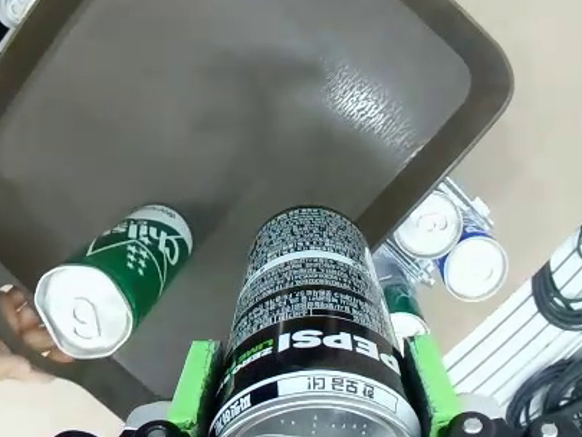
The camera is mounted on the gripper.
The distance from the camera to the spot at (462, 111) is 342 millimetres.
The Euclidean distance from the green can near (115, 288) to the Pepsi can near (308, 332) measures 144 millimetres.
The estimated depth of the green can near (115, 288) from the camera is 238 millimetres.
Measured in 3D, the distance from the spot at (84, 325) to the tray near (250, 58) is 208 millimetres.
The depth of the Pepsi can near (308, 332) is 124 millimetres.
